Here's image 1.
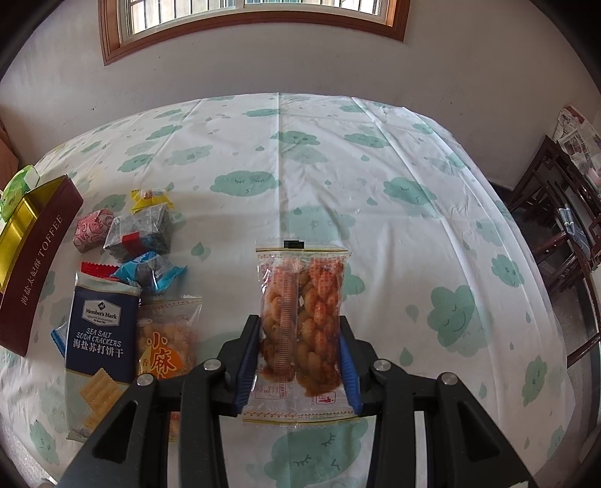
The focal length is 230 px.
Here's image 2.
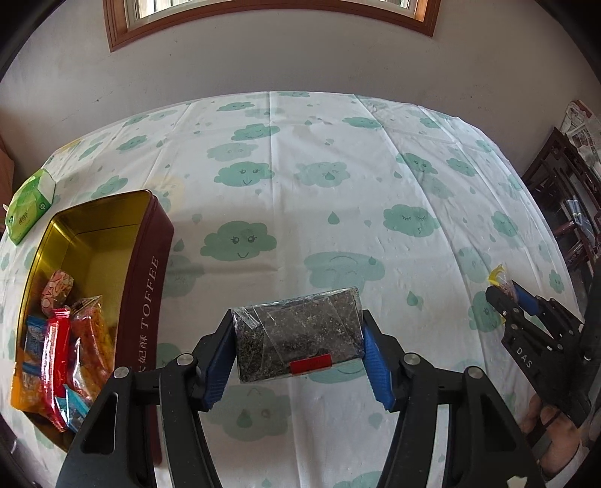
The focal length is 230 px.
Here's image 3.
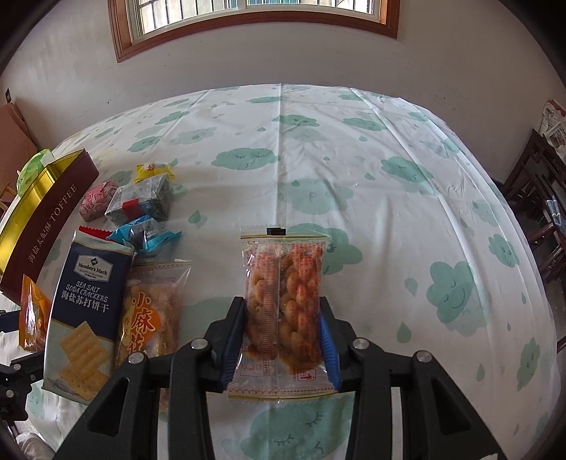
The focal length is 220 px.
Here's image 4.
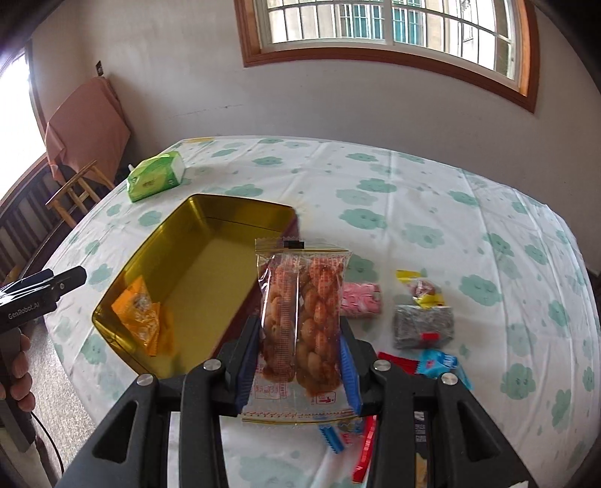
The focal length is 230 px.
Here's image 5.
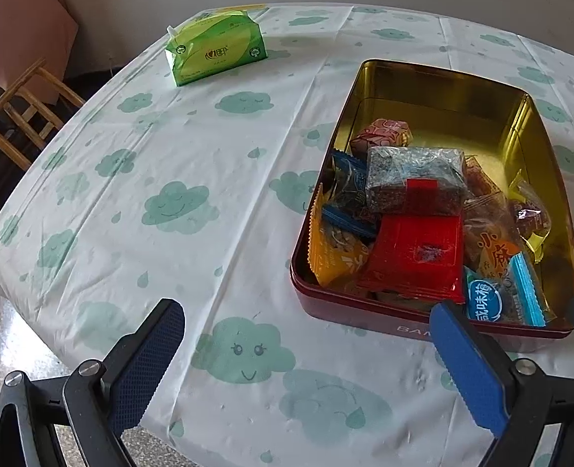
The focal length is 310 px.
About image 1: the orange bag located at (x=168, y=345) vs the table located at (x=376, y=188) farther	table
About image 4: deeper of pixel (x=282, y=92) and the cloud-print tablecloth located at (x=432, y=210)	pixel (x=282, y=92)
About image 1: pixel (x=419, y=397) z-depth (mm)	62
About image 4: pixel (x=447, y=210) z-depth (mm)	318
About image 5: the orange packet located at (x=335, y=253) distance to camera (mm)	165
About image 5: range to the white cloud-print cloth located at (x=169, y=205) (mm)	264
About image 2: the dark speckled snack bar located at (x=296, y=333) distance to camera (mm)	94
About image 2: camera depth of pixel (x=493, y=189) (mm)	282
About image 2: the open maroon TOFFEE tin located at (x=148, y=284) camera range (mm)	152
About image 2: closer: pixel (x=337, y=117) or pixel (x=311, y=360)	pixel (x=311, y=360)
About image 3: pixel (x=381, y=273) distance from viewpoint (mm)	140
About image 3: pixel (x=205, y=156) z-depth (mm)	227
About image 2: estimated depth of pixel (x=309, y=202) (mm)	230
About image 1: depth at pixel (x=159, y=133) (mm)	308
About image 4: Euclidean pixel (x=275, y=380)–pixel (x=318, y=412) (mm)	25
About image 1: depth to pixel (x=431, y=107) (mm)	910
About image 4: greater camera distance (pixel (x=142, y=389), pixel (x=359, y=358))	pixel (x=359, y=358)
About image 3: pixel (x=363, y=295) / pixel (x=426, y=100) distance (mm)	1363
